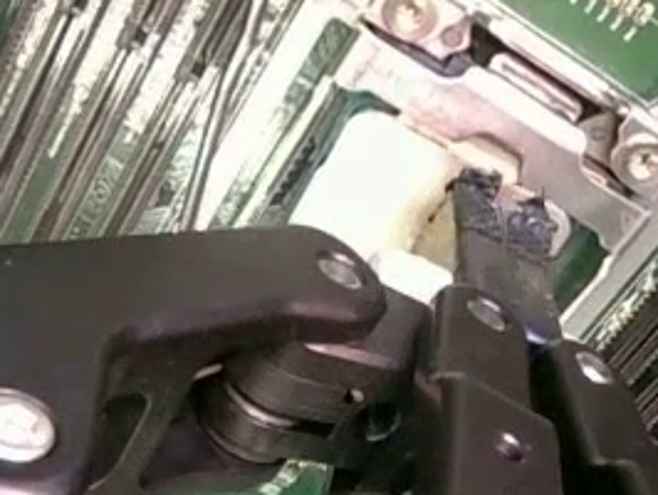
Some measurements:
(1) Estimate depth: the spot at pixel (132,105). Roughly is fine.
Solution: The depth is 168 mm.
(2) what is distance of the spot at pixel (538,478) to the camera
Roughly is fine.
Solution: The spot at pixel (538,478) sits about 88 mm away.
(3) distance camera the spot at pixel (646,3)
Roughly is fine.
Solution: Roughly 156 mm from the viewpoint.
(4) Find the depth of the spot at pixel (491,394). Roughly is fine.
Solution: Close to 100 mm.
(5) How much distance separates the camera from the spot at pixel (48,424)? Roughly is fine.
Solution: About 72 mm.
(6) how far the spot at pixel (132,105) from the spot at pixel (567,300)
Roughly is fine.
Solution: Close to 85 mm.
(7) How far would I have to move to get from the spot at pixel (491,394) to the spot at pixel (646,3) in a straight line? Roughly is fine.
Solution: Around 85 mm, point to point.
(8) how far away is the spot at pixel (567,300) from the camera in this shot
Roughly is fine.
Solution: 180 mm or so.
